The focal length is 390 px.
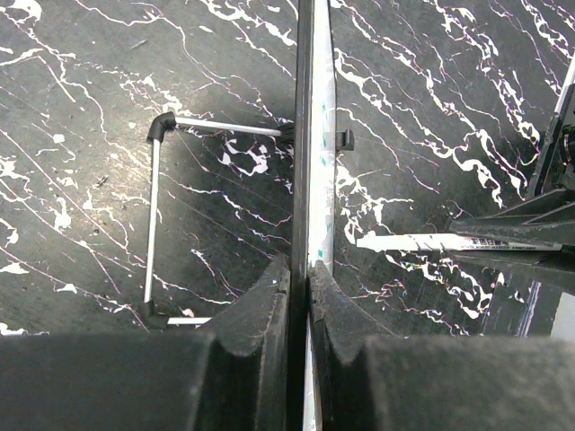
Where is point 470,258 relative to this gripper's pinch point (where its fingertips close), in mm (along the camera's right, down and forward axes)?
(105, 6, 78)

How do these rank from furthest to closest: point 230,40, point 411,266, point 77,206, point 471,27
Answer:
point 471,27 → point 411,266 → point 230,40 → point 77,206

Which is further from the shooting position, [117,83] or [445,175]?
[445,175]

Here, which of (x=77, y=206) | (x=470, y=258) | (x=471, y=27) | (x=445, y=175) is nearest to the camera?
(x=470, y=258)

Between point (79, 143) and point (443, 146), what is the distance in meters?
0.352

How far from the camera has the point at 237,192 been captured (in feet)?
1.055

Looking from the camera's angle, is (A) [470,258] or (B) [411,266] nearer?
(A) [470,258]

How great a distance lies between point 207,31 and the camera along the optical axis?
32.0cm

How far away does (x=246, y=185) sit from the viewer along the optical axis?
325 mm

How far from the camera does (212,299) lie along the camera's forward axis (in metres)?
0.307

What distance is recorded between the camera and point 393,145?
0.394 metres

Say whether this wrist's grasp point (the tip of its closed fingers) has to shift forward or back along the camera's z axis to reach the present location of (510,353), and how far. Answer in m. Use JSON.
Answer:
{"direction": "back", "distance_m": 0.118}

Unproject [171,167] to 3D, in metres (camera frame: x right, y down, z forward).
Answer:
(-0.088, -0.037, 0.301)

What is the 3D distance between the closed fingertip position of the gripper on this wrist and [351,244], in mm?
223

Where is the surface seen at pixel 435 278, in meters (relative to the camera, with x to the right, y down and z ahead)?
(0.158, 0.068, 0.407)

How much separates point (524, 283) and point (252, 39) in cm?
42.3

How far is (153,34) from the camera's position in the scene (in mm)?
301

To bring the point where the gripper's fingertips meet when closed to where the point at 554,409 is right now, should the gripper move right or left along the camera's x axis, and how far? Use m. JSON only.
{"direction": "right", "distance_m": 0.016}

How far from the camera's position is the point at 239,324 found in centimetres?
8.1

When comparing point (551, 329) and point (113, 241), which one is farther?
point (551, 329)

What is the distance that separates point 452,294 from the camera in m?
0.415

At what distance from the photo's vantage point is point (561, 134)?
0.509 metres

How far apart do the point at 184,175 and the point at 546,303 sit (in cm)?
47.6

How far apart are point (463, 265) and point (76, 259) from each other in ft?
1.231

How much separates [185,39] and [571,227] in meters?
0.296

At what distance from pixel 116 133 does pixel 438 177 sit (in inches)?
12.54

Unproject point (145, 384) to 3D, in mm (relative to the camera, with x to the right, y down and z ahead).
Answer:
(-11, 14, 31)
